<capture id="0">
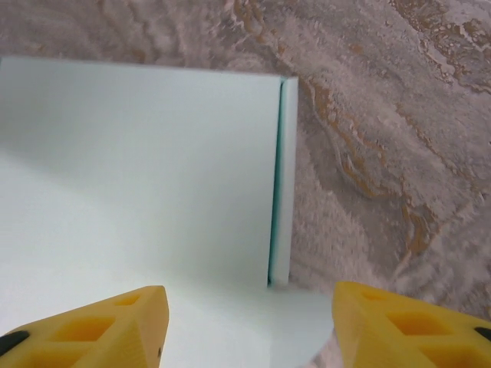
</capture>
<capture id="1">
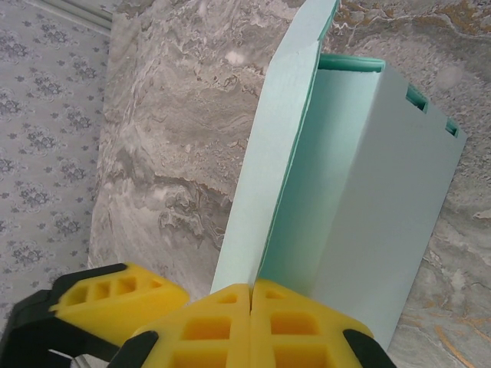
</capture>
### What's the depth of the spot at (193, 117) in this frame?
351 mm

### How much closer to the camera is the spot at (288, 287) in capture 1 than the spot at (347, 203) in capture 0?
84 mm

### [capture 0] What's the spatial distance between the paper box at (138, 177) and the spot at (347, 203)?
120 mm

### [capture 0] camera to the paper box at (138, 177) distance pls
137 mm

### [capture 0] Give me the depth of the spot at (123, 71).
142 mm

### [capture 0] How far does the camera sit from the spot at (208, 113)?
141 mm

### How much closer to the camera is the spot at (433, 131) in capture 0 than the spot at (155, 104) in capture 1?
246 mm

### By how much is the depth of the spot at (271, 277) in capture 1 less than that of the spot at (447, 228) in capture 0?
80 mm

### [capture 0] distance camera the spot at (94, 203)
135 mm

